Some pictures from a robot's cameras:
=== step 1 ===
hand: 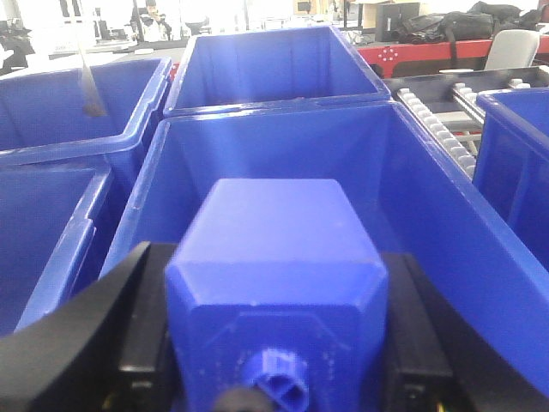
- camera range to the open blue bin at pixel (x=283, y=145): 63 cm
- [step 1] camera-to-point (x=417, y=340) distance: 8 cm
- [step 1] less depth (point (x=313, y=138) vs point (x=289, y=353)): point (x=289, y=353)
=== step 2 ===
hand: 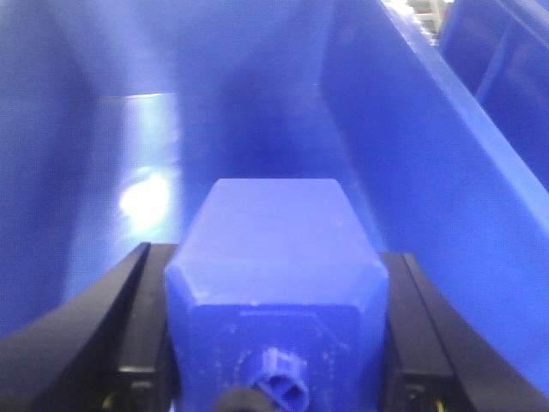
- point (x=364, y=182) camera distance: 44 cm
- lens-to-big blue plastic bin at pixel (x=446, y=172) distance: 30 cm
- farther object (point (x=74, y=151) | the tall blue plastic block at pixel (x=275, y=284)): point (x=74, y=151)
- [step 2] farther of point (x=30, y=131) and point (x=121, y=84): point (x=121, y=84)
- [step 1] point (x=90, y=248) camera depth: 42 cm
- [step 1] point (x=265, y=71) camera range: 102 cm
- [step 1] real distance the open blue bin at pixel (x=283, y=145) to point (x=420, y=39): 211 cm
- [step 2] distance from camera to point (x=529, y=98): 39 cm
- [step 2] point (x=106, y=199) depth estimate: 43 cm
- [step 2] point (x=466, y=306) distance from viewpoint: 29 cm
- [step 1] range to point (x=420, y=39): 241 cm
